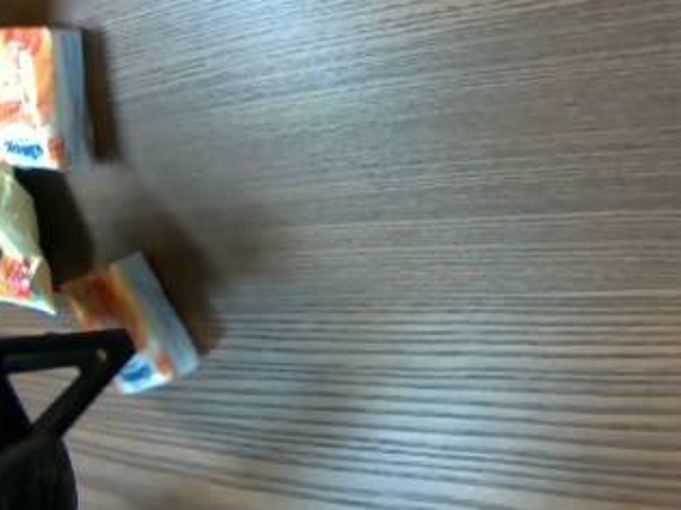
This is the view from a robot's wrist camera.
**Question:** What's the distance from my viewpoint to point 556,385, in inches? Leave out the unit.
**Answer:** 12.3

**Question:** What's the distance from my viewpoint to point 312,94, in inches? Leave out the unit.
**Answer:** 12.8

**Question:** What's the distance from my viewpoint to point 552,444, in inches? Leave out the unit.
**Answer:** 12.8

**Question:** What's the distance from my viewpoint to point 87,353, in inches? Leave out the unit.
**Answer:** 14.0

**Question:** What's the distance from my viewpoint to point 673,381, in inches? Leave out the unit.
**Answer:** 11.2

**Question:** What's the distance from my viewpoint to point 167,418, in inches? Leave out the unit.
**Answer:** 17.8

